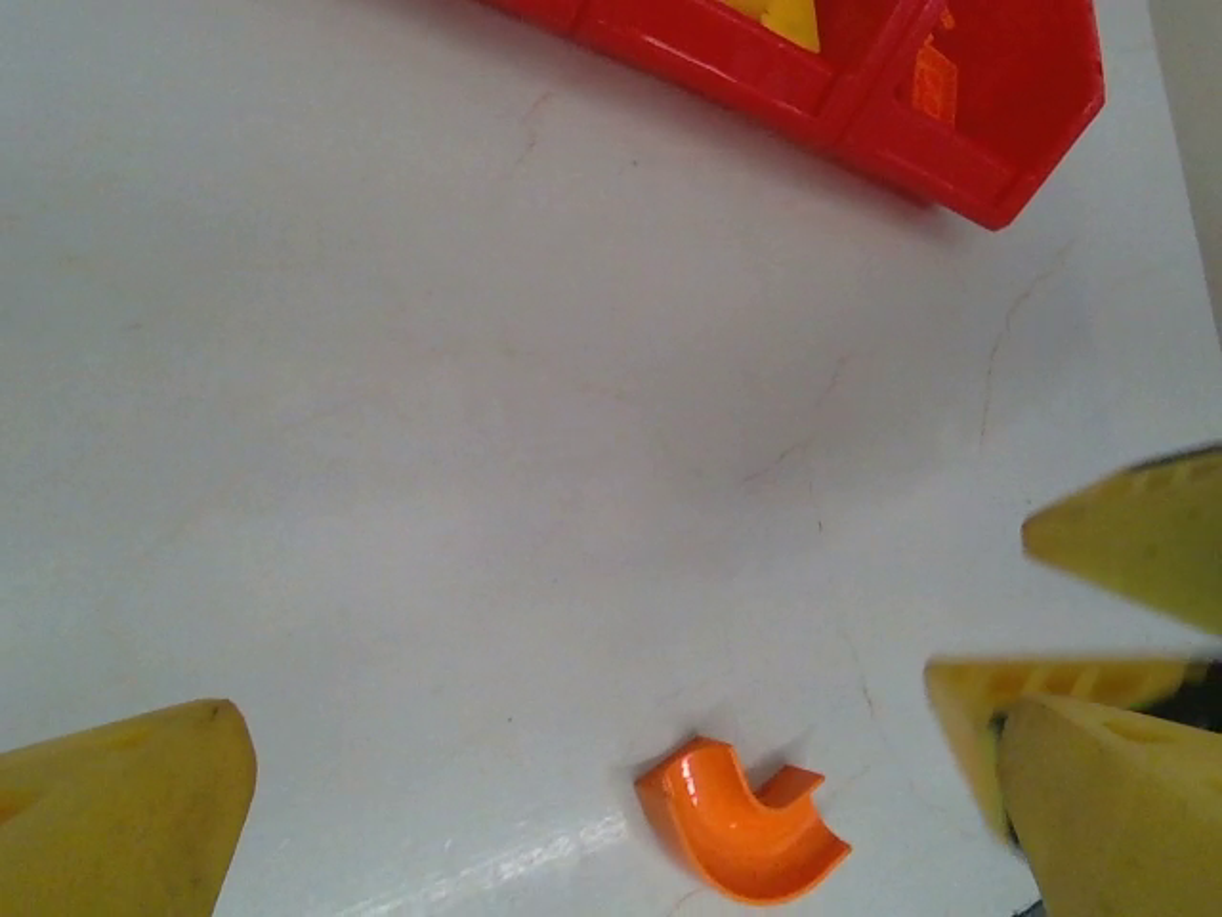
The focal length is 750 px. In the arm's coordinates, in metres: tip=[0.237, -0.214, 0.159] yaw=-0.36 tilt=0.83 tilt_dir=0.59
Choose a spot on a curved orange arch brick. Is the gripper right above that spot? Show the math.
Curved orange arch brick: pixel (760, 845)
Where the gripper would land: (352, 667)
Offset right in the picture ≈ 0.140 m
Offset up in the picture ≈ -0.066 m
Picture right, in the arm's axes = (cos(yaw), sin(yaw)) = (cos(-0.36), sin(-0.36)) = (0.936, -0.352)
Picture up, in the arm's axes = (-sin(yaw), cos(yaw)) = (0.352, 0.936)
Move = offset right × picture right + offset up × picture up = 0.140 × (0.936, -0.352) + (-0.066) × (0.352, 0.936) = (0.108, -0.111) m
Target = tip + move = (0.237, -0.214) + (0.108, -0.111) = (0.345, -0.325) m
Distance to move = √(0.108² + (-0.111)²) = 0.155 m
Lined up (within 0.02 m)? 0.155 ≥ 0.02, so no
